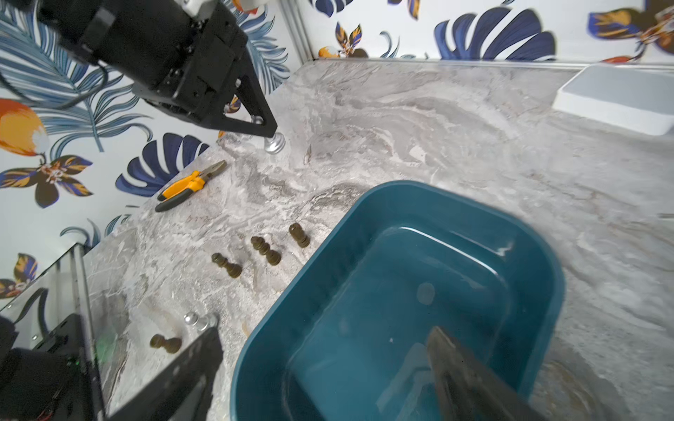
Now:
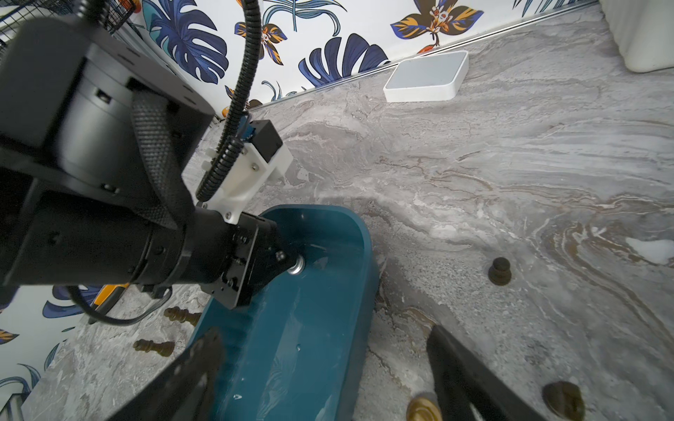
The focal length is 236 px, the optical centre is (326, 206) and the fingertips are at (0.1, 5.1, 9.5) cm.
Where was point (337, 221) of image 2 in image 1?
[477, 221]
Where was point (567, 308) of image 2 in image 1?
out of view
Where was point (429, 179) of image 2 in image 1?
[606, 223]
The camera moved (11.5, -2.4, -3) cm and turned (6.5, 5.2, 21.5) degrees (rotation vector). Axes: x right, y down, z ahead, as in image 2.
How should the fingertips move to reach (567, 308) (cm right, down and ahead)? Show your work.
Same point in image 1: out of view, so can't triangulate
Estimated depth ~ 16.8 cm
Right of the camera ~ 17.3 cm
Down from the camera ~ 6.8 cm
Offset = (right, down, depth) - fingertips = (17.3, 6.8, 16.8) - (0.1, 5.1, 9.5) = (17.2, 1.7, 7.3) cm
Would closing now pinch that exact spot? no
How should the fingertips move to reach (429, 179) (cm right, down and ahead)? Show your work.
Same point in image 1: (606, 223)
Lens distortion: small
Corrected for the turn = (606, 223) rotated by (-6.5, -5.2, -21.5) degrees = (551, 156)
Disparity in x = 551 - 429 = 122 px
Pixels from centre = 551 - 326 = 225 px
Depth = (focal length * move right - pixels from centre * move ahead) / disparity = (236 * 11.5 - 225 * (-3)) / 122 = (2714 - (-675)) / 122 = 3389 / 122 = 27.8 cm
Right of the camera ~ 12.1 cm
Down from the camera ~ -2.9 cm
Offset = (right, down, depth) - fingertips = (12.1, -2.9, 27.8) - (0.1, 5.1, 9.5) = (12.0, -8.0, 18.3) cm
Would closing now pinch that exact spot? no
